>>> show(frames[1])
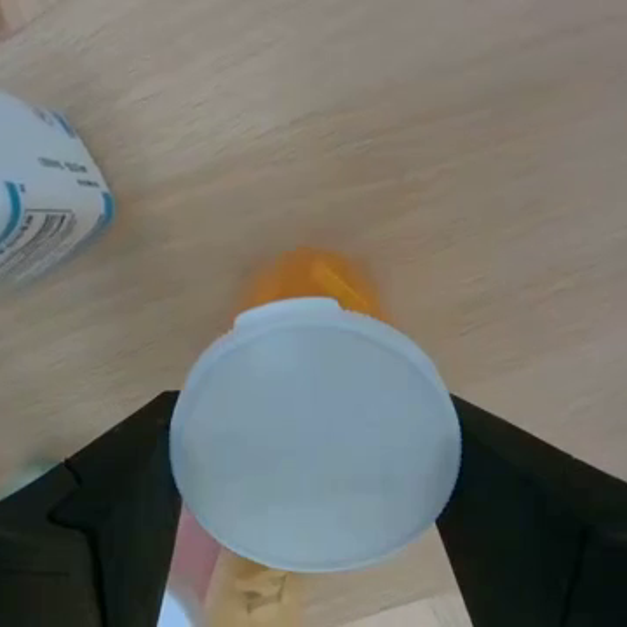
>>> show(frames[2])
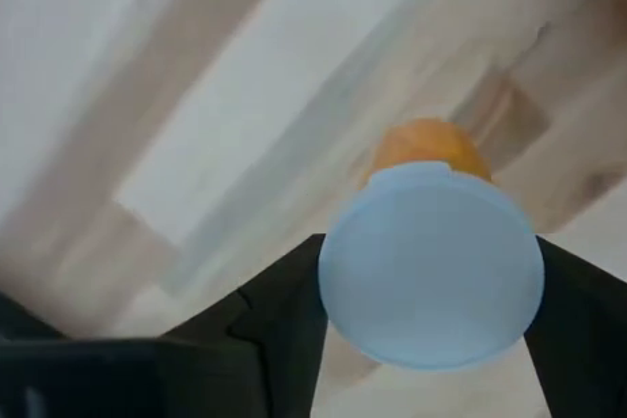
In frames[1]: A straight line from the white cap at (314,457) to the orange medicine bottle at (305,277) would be 6.8 cm long.
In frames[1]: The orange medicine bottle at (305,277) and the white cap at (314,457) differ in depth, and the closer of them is the white cap.
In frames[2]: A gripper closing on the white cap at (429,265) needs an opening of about 4.2 cm.
